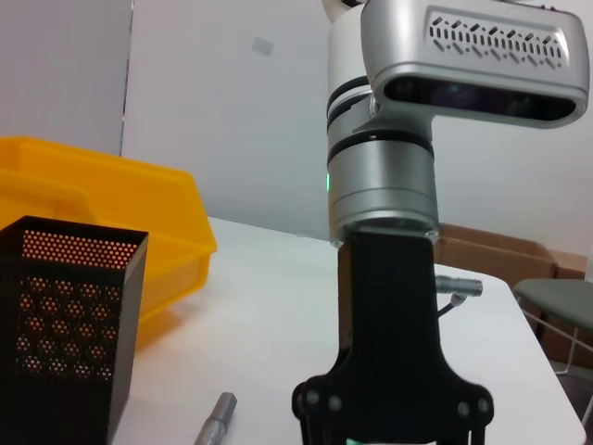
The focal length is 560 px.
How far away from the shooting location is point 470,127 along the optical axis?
9.093ft

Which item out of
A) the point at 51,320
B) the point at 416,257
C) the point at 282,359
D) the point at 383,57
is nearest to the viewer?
the point at 383,57

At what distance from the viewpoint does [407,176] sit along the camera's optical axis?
0.24m

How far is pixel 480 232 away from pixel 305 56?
7.035ft

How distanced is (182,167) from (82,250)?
582 mm

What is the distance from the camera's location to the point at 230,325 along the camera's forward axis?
489 mm

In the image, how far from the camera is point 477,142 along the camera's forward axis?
9.160 ft

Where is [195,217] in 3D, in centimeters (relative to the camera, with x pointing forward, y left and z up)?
(49.3, 8.3, 0.7)

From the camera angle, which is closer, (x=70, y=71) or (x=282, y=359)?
(x=282, y=359)

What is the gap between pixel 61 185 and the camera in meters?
0.37

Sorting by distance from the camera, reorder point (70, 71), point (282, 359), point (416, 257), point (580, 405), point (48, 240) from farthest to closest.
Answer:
point (580, 405)
point (70, 71)
point (282, 359)
point (48, 240)
point (416, 257)

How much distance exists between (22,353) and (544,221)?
2.96 metres

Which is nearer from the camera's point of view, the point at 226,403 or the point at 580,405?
the point at 226,403

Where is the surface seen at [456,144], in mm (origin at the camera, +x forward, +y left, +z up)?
(2798, -819, 402)

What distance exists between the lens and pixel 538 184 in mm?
2844

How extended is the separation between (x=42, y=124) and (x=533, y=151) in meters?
2.60

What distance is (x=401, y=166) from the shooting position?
0.796 feet

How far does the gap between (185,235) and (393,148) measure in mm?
291

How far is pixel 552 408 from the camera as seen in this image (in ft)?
1.45

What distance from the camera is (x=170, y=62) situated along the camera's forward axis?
87.0cm

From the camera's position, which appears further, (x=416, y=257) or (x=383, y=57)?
(x=416, y=257)

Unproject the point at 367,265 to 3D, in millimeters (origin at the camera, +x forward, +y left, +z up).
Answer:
(231, -32, -16)

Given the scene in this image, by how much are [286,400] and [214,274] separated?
242mm
